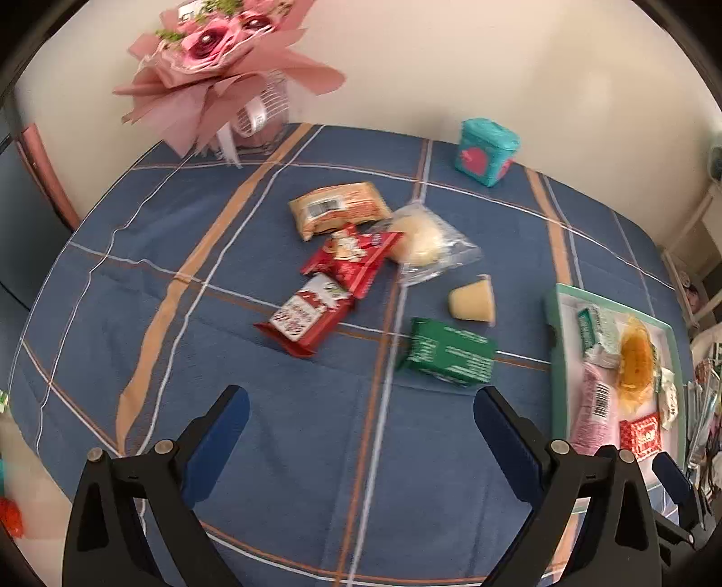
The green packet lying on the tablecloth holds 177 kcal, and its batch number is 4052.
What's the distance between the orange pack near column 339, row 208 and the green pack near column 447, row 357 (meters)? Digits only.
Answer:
0.175
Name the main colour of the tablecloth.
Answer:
The tablecloth is mainly blue.
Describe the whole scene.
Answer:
A round table against a pale wall is covered with a blue cloth that has white and orange-brown stripes. Wrapped snacks are scattered near its middle, a tray of packets sits at the right, and a pink bouquet and a small teal container are towards the back. Two dark gripper jaws reach in from the bottom of the picture.
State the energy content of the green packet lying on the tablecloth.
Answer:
177 kcal
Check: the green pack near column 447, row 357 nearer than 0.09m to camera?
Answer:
no
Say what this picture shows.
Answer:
Several wrapped snacks lie on a round table with a blue striped cloth, with a tray of more snacks at the right and two gripper jaws in the foreground.
